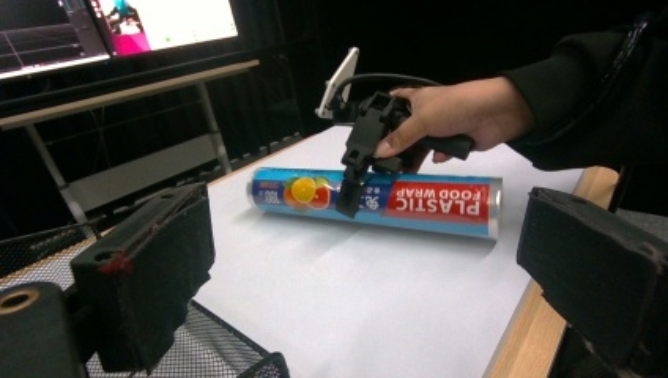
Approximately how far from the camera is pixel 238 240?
1.402 feet

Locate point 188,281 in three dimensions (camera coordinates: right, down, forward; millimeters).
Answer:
(-37, 23, 86)

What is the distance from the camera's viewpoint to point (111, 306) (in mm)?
63

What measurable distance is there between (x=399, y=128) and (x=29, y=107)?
4.757 feet

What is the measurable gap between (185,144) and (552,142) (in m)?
1.912

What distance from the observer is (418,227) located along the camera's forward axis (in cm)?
35.3

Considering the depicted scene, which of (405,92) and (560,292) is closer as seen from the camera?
(560,292)

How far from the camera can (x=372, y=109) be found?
0.343m

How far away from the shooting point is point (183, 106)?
7.275 ft

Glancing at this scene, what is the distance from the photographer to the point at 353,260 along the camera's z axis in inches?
14.06

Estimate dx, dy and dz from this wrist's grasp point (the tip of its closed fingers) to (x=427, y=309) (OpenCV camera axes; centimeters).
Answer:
(6.8, 9.3, 17.1)

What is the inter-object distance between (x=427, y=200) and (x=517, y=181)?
0.639 feet

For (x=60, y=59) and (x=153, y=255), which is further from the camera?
(x=60, y=59)

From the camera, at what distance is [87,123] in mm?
1851

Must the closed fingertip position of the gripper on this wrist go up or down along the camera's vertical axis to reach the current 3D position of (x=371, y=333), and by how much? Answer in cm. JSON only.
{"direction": "down", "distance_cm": 10.7}

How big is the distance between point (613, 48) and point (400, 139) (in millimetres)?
186

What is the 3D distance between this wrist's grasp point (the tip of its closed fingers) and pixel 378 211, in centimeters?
25.5

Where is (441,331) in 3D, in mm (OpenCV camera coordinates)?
(83, 110, 263)

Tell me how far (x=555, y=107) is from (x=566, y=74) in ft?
0.099

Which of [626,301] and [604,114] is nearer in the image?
[626,301]

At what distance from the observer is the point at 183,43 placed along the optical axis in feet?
6.280

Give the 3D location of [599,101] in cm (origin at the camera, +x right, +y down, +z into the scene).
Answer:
(22.1, -7.3, 28.3)

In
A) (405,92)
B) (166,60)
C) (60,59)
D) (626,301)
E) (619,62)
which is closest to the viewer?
(626,301)

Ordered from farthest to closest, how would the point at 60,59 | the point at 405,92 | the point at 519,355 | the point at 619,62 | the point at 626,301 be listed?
the point at 60,59 > the point at 405,92 > the point at 619,62 > the point at 519,355 > the point at 626,301

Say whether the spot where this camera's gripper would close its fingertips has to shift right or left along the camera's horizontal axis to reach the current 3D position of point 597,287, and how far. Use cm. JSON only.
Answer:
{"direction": "right", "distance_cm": 4.5}

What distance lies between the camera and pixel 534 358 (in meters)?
0.232

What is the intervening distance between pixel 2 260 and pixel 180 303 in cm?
37.2
